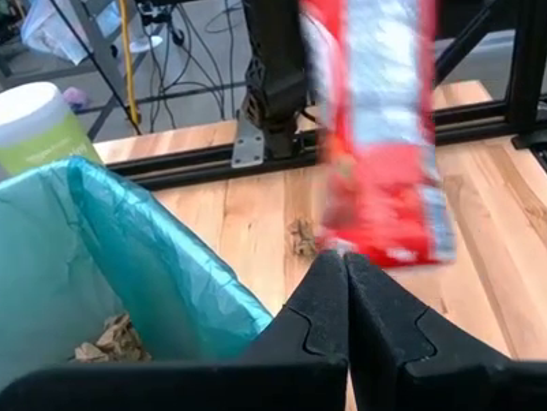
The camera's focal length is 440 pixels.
Q1. What is the direct line distance between point x=78, y=220 and point x=23, y=60 in mm?
A1. approximately 2815 millimeters

Q2. What is the direct line distance between point x=463, y=241 and point x=468, y=305 in mm?
A2. approximately 93 millimeters

Q3. What is the direct line distance between point x=363, y=62 and point x=70, y=145 in mm?
A3. approximately 505 millimeters

Q4. Depth reading at point x=266, y=343 in mm?
A4. approximately 63 millimeters

